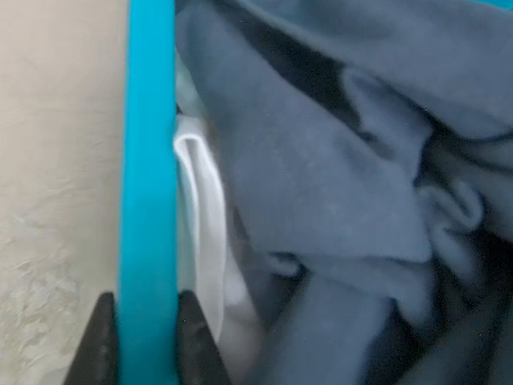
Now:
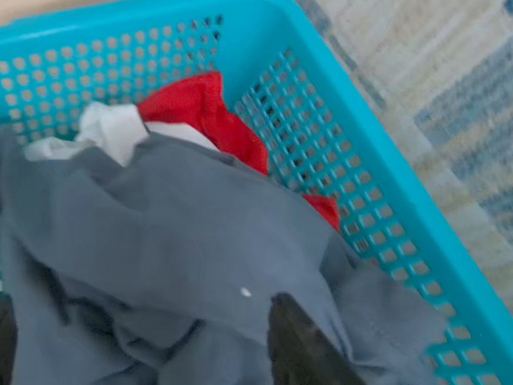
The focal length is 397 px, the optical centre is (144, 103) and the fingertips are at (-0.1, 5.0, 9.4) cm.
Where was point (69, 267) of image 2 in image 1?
[435, 79]
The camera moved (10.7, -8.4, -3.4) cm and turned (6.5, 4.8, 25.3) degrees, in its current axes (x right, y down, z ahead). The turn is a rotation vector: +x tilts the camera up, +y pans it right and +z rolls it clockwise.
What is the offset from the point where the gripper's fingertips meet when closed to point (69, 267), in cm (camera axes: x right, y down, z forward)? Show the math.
Match in image 1: (435, 79)
Lens distortion: small
Without the rotation = (435, 79) rotated by (-6.5, -4.8, -25.3) degrees = (358, 16)
Shift in x = 358 - 69 = 289 px
Pixels from centre = 358 - 144 = 214 px
Depth = (focal length * move right - pixels from centre * move ahead) / shift = (397 * 10.7 - 214 * (-3.4)) / 289 = (4247.9 - (-727.6)) / 289 = 4975.5 / 289 = 17.2 cm
Right of the camera ~ -3.2 cm
Down from the camera ~ 6.6 cm
Offset = (right, down, depth) - fingertips = (-3.2, 6.6, 17.2) - (-0.1, 5.0, 9.4) = (-3.1, 1.6, 7.8) cm
Between the fingers? no
